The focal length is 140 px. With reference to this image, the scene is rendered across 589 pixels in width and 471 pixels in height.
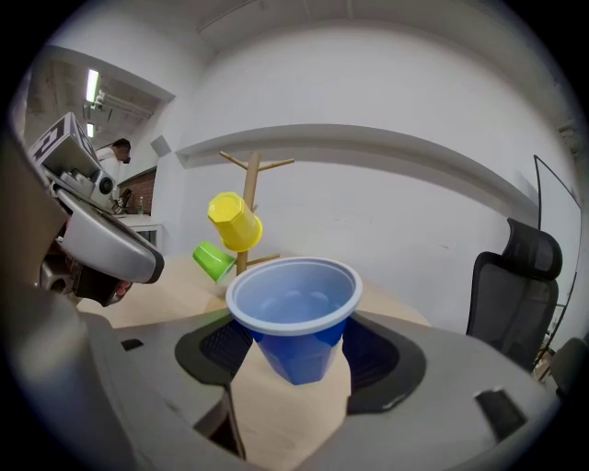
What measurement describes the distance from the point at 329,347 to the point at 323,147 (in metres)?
0.926

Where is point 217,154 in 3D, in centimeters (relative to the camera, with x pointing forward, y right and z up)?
(101.4, -67.9, 72.7)

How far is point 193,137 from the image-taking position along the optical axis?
2.996 ft

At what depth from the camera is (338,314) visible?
5.5 centimetres

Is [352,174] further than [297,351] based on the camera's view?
Yes

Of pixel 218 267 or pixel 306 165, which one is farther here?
pixel 306 165

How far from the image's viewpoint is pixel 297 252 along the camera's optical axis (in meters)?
0.855

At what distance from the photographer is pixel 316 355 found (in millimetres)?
67

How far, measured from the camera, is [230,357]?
0.060 metres

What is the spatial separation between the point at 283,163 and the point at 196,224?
1289mm

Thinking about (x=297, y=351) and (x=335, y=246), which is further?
(x=335, y=246)

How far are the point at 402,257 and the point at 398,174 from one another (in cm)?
46.5

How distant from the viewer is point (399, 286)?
67.4 cm

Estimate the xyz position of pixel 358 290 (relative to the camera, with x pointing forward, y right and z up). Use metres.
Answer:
(0.065, 0.032, -0.027)

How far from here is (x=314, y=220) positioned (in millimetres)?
808

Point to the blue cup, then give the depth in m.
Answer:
[295, 312], 0.099 m

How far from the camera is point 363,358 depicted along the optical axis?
2.30 inches

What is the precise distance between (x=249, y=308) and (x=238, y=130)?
1.069 meters
